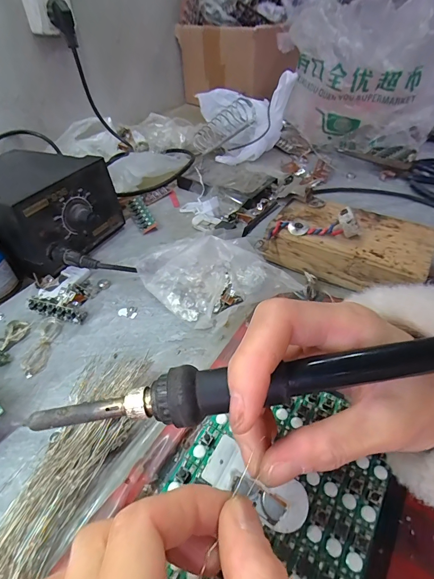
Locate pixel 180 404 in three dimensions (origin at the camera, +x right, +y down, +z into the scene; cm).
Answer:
(-1.4, 4.3, 12.5)

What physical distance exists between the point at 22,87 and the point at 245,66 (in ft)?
1.246

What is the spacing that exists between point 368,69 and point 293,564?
19.20 inches

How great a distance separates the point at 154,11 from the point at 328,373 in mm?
713

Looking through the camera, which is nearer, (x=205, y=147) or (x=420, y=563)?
(x=420, y=563)

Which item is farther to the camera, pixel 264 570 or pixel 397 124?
pixel 397 124

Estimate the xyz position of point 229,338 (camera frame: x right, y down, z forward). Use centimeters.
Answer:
(1.0, 4.1, 27.9)

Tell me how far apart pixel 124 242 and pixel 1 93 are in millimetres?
303

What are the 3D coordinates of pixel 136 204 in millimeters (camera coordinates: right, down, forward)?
(-101, -107, 421)

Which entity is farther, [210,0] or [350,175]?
[210,0]

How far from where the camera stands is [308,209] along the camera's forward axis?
0.346 m

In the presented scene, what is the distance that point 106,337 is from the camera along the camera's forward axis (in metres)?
0.284

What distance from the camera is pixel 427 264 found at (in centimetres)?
28.4

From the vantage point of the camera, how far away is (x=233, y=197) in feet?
1.391

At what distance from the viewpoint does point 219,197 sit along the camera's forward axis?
1.417 ft

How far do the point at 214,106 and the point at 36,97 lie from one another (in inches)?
10.17

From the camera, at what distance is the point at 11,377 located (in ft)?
0.843

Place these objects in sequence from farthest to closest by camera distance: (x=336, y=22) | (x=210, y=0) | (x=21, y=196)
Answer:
(x=210, y=0)
(x=336, y=22)
(x=21, y=196)

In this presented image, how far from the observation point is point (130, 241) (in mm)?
381

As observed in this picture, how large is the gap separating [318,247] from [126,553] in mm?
268

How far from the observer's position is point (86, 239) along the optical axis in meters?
0.357

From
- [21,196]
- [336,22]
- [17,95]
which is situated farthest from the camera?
[17,95]

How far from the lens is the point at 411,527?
0.602ft
